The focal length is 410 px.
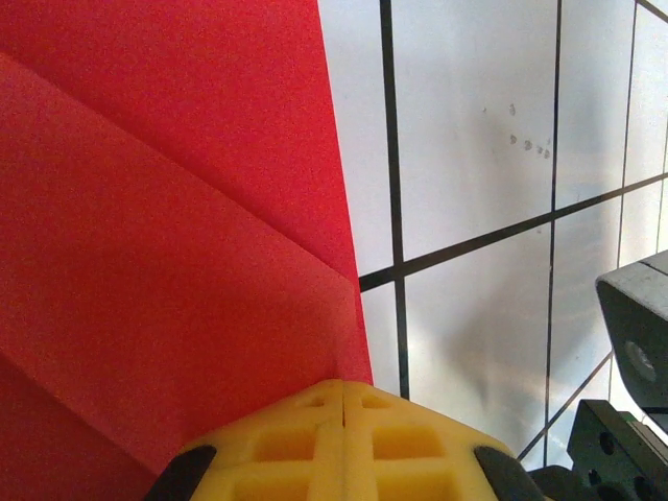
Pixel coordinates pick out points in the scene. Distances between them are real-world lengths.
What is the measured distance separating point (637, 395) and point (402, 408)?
84mm

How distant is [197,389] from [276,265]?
0.025 metres

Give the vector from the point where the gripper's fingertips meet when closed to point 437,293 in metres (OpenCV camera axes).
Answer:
(0.029, -0.022, 0.027)

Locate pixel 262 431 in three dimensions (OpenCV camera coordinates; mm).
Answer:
(-12, 30, 70)

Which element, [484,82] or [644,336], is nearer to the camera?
[644,336]

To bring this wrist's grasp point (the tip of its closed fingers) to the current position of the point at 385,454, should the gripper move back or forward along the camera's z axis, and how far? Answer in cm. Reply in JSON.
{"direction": "back", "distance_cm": 2.1}

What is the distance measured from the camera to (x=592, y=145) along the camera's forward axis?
0.193 metres

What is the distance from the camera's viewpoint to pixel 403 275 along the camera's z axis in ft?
0.356

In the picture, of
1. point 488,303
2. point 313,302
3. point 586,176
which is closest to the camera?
point 313,302

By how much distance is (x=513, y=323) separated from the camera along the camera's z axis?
156 mm

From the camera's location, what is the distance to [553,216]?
171 millimetres

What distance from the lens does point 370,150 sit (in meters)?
0.096

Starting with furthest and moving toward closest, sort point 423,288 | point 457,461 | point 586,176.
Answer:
point 586,176
point 423,288
point 457,461

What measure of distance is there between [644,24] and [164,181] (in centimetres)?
28.0

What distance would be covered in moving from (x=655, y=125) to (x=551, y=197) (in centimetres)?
17.0

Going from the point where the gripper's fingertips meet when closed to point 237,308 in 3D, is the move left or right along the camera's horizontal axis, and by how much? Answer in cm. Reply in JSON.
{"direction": "left", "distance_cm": 1.8}

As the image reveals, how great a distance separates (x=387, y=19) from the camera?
0.095 meters

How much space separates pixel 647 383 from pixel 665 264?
1.34 inches

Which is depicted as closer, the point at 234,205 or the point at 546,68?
the point at 234,205

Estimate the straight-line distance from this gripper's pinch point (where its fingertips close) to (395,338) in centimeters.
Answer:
2.4

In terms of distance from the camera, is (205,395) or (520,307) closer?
(205,395)

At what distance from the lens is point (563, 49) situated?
0.524 ft

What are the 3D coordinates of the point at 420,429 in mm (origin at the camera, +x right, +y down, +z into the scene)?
(15, 30, 71)

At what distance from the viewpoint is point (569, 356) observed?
0.664ft

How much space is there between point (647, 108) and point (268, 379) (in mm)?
290

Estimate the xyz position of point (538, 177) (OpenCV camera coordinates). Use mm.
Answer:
(79, -29, 157)

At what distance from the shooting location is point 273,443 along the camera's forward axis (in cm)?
7.1
